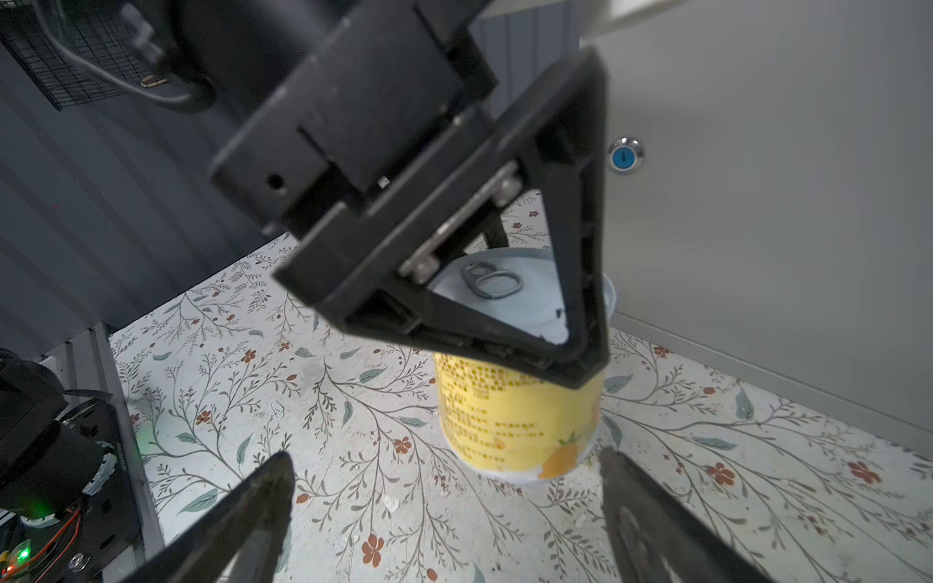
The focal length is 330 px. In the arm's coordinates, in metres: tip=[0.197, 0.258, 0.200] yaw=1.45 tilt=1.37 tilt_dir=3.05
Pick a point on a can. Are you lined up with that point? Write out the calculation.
Can: at (520, 423)
Spot straight below the gripper: (445, 470)
Offset right in the picture ≈ 0.024 m
Offset up in the picture ≈ 0.017 m
Picture right, in the arm's axes = (cos(yaw), sin(yaw)) = (cos(1.45), sin(1.45)) = (0.121, 0.993)
Picture up, in the arm's axes = (-sin(yaw), cos(yaw)) = (-0.993, 0.121)
Move = offset right * picture right + offset up * picture up = 0.024 * (0.121, 0.993) + 0.017 * (-0.993, 0.121) = (-0.014, 0.026) m
New position = tip + move = (0.197, 0.258) + (-0.014, 0.026) = (0.183, 0.284) m
Length of the move = sqrt((-0.014)^2 + 0.026^2) = 0.030 m
Lined up (within 0.02 m)? 0.030 >= 0.02, so no
